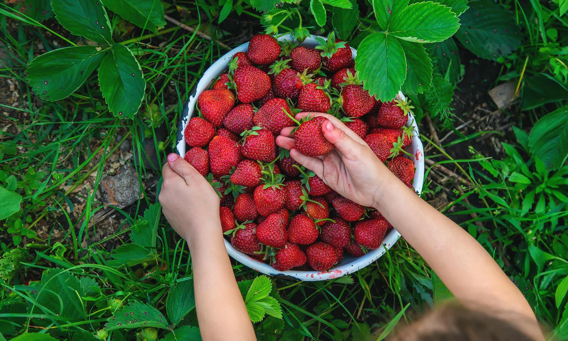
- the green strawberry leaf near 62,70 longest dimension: 9.4 centimeters
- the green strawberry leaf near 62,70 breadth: 5.2 centimeters
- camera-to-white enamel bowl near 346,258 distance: 55.8 centimeters
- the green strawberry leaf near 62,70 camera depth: 54.7 centimeters
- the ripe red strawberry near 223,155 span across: 3.4 centimeters
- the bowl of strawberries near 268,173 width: 26.9 centimeters
